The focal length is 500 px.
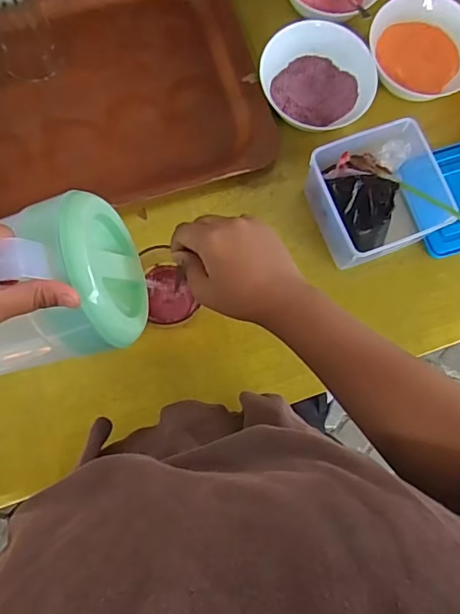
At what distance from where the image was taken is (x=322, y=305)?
1.280ft

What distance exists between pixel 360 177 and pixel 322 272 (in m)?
0.127

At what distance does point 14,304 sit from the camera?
1.066ft

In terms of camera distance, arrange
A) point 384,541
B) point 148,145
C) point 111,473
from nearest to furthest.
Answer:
point 384,541 < point 111,473 < point 148,145

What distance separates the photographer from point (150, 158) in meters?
0.650

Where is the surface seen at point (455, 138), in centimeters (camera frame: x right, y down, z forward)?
(31.7, -23.6, 70.2)

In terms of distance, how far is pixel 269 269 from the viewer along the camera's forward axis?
1.310ft

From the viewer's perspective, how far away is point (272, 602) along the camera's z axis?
177 mm

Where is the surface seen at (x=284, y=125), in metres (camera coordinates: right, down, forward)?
(0.070, -0.232, 0.650)

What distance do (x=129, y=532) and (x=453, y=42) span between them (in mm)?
695

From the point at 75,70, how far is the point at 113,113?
0.073 metres

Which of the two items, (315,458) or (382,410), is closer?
(315,458)

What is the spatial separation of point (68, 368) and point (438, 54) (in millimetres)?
616

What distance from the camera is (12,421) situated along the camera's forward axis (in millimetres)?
582

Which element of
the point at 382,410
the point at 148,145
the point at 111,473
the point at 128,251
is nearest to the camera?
the point at 111,473

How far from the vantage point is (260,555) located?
19.5 centimetres

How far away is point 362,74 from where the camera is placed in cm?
63.2

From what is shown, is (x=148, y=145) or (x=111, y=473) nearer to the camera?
(x=111, y=473)

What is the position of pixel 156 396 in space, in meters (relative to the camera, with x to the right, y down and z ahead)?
(-0.088, 0.107, 0.598)

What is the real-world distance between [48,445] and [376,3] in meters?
0.686

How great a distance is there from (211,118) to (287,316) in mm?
365

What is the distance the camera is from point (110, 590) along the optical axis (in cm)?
18.6

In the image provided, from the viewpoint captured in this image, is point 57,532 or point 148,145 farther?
point 148,145
